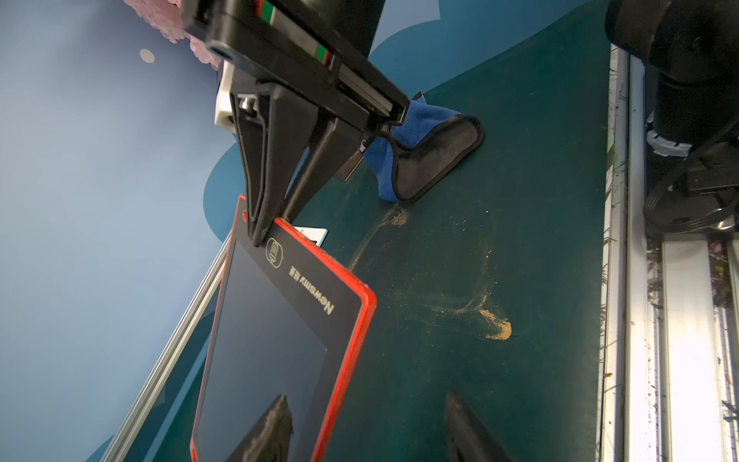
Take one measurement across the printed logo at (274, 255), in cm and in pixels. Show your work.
Physical size ≈ 1.5 cm
Edge pixels: (273, 237), (275, 268)
Size in the image = sqrt((275 - 273)^2 + (268 - 237)^2) = 31 px
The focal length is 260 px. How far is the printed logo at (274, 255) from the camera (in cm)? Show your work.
Distance from the camera = focal length * physical size / size in the image = 260 * 1.5 / 31 = 12.6 cm
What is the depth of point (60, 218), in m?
0.45
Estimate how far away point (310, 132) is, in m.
0.11
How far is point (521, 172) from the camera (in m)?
0.30
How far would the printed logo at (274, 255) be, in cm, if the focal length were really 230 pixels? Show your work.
Distance from the camera = focal length * physical size / size in the image = 230 * 1.5 / 31 = 11.1 cm
